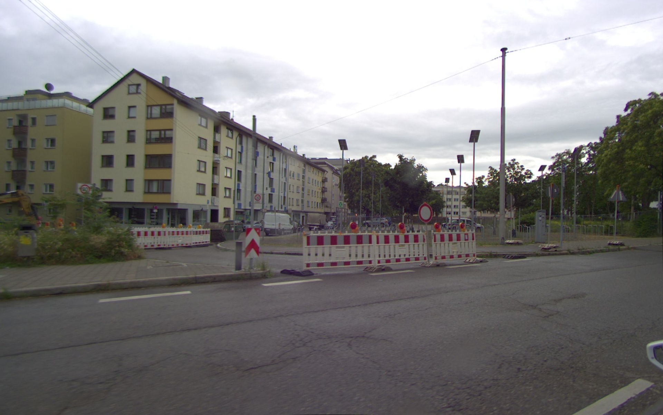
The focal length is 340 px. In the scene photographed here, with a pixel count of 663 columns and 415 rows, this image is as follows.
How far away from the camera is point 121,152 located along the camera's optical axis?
39.8 m

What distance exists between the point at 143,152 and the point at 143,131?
7.62 feet

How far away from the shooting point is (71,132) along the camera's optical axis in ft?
143

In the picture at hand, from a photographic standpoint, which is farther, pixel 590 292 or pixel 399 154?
pixel 399 154

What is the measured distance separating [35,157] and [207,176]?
71.2 feet

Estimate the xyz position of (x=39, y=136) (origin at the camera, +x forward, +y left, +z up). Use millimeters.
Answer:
(43123, 37304, 8990)

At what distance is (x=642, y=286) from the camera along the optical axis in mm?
7177

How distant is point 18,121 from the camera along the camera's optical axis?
46608 millimetres

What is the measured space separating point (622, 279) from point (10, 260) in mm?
16132

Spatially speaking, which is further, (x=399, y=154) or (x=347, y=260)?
(x=399, y=154)

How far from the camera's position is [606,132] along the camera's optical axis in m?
30.3

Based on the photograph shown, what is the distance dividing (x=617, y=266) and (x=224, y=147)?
152 feet

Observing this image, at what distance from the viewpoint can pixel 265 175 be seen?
189 feet

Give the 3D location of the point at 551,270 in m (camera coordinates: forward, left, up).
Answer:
(9.14, -5.85, -1.56)

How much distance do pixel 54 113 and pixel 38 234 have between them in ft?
142

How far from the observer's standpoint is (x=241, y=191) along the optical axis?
52874mm

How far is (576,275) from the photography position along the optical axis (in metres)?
8.53

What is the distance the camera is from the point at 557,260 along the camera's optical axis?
1129 centimetres

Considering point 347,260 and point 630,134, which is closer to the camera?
point 347,260

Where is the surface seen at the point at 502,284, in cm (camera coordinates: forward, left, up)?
(732, -362, -153)

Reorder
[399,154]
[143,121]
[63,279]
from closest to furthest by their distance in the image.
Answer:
[63,279] → [399,154] → [143,121]

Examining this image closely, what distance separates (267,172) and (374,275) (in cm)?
5273

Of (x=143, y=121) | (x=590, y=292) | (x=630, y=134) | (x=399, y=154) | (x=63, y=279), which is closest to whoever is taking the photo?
(x=590, y=292)
